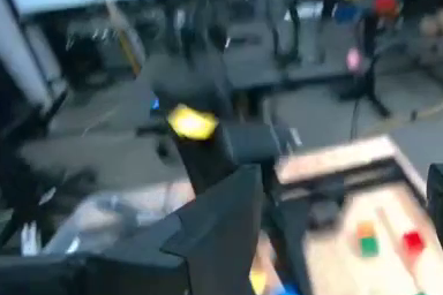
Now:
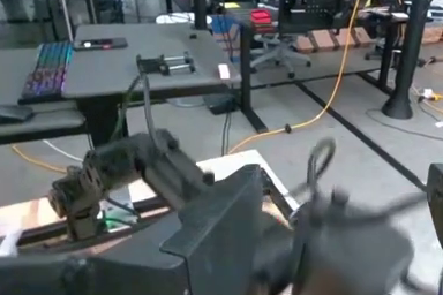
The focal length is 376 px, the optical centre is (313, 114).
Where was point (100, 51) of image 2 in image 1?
[240, 48]
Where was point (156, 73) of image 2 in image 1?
[289, 66]
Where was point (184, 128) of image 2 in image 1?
[312, 117]
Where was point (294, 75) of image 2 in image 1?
[420, 60]
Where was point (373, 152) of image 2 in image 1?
out of view
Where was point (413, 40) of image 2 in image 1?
out of view
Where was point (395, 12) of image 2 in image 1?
out of view
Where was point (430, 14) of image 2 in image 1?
out of view
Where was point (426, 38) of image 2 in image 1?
out of view
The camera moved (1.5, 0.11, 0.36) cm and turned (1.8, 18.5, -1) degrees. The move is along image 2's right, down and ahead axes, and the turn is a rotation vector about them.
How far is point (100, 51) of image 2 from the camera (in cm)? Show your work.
Same point in image 1: (240, 48)
Lens distortion: small
Corrected for the turn = (240, 48) rotated by (-1.8, -18.5, 1) degrees = (103, 50)
Shift in x = 103 - 100 = 3 px, too small to triangulate
Depth: about 116.1 cm
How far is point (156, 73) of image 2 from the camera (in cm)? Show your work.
Same point in image 1: (289, 66)
Lens distortion: small
Corrected for the turn = (289, 66) rotated by (-1.8, -18.5, 1) degrees = (161, 73)
Shift in x = 161 - 156 = 5 px, too small to triangulate
Depth: about 104.7 cm
